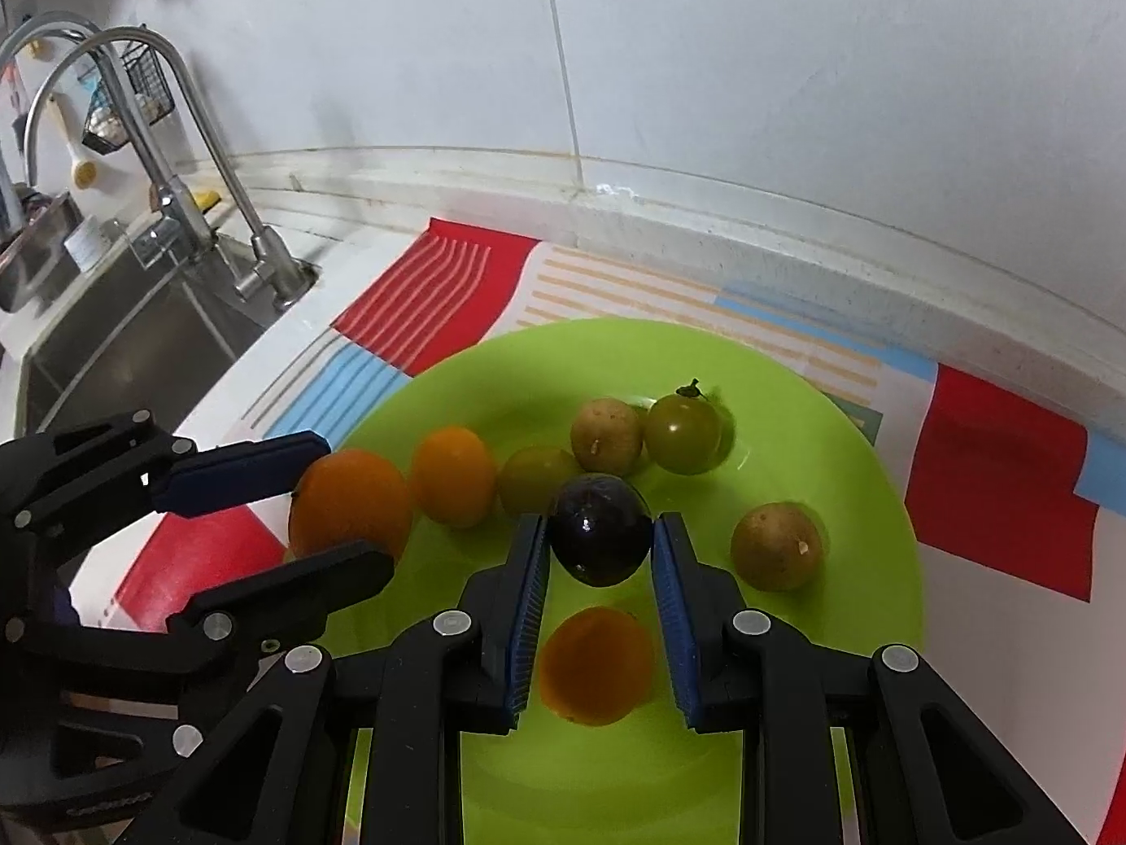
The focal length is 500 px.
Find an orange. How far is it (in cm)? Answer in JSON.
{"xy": [350, 492], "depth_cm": 11.8}
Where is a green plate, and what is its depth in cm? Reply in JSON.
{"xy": [630, 804], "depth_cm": 10.6}
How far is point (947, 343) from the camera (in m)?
0.171
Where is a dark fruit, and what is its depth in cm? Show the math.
Location: (599, 525)
Edges: (563, 486), (635, 570)
Apparent size = √((635 − 563)² + (570 − 486)²) = 111 px
Real size ≈ 2.6 cm
Distance = focal length × real size ÷ apparent size = 500 × 2.6 ÷ 111 = 11.7 cm
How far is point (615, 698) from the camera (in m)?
0.113
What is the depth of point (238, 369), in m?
0.260
